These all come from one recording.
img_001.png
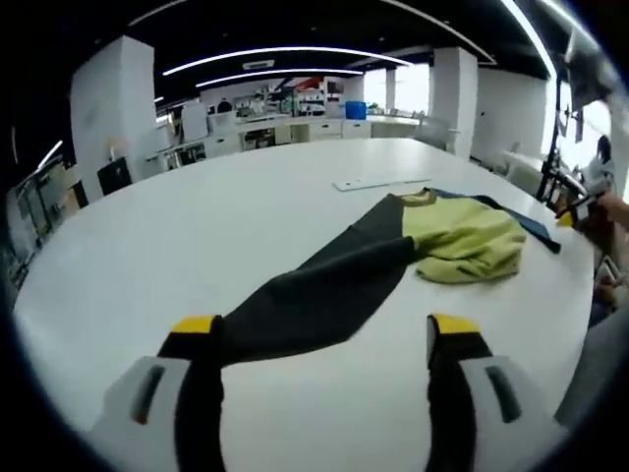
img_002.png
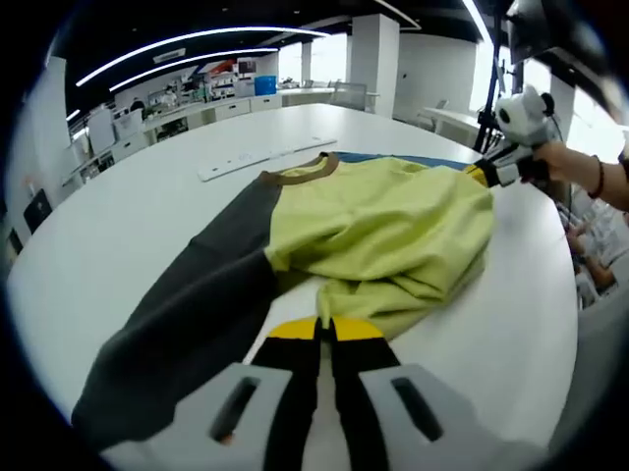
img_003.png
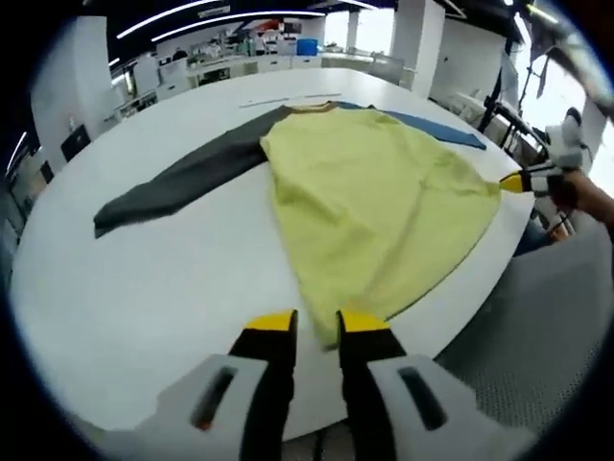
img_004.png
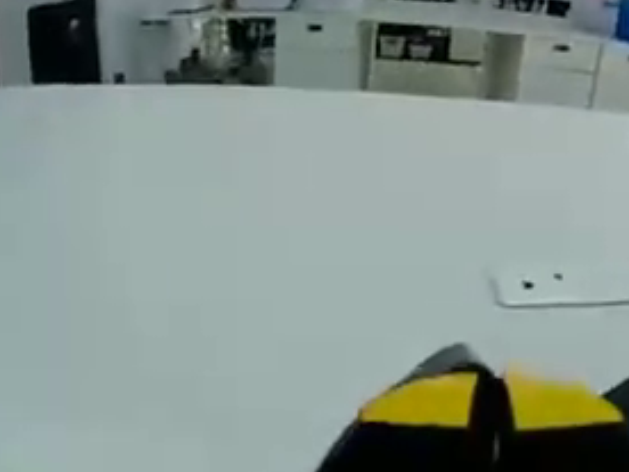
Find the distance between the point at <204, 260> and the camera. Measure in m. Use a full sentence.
From the viewpoint of this photo, the point at <204, 260> is 0.457 m away.
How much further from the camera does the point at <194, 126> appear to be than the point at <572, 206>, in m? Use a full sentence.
Depth-wise, the point at <194, 126> exceeds the point at <572, 206> by 0.260 m.
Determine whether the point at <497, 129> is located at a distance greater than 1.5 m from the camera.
no
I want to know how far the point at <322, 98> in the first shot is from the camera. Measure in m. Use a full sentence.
As far as I can tell, the point at <322, 98> in the first shot is 4.652 m from the camera.
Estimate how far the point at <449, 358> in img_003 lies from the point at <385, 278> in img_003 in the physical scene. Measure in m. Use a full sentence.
The distance separating the point at <385, 278> in img_003 and the point at <449, 358> in img_003 is roughly 0.099 m.
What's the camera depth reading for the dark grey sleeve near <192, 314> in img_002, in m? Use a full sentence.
The dark grey sleeve near <192, 314> in img_002 sits 0.119 m from the camera.
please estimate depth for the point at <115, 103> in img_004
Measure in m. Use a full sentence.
The range from the camera to the point at <115, 103> in img_004 is 0.908 m.
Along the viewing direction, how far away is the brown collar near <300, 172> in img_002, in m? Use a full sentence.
The z-distance from the camera to the brown collar near <300, 172> in img_002 is 0.287 m.
